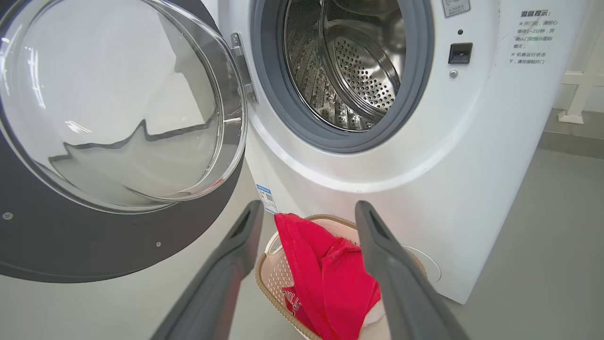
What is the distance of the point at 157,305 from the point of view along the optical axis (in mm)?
577

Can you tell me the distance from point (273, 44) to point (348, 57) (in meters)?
0.337

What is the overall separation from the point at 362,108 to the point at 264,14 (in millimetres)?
427

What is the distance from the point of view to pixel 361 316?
40.0cm

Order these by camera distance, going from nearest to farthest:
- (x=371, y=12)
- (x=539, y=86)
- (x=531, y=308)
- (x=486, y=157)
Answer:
(x=539, y=86) → (x=486, y=157) → (x=531, y=308) → (x=371, y=12)

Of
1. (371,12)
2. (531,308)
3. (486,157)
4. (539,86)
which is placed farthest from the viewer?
(371,12)

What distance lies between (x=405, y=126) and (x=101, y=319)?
810mm

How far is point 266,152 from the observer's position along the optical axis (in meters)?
0.586

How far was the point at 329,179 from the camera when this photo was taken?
0.510m

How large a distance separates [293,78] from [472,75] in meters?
0.375

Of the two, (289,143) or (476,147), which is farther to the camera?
(289,143)

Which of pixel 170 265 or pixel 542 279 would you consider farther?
pixel 170 265

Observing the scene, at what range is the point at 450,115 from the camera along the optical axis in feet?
0.962

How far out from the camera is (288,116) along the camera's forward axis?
0.497 m

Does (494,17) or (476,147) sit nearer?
(494,17)

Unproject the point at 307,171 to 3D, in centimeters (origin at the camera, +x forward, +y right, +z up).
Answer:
(53.7, 1.6, 3.8)

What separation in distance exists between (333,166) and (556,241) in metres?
0.580

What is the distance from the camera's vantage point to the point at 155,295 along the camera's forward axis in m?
0.604

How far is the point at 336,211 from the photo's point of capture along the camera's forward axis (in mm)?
535

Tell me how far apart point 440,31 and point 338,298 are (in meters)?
0.419

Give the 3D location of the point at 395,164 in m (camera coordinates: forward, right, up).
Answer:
(0.387, 0.158, 0.040)

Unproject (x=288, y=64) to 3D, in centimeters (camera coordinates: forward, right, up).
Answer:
(51.9, -2.8, 27.6)

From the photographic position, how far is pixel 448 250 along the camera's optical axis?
39.5cm
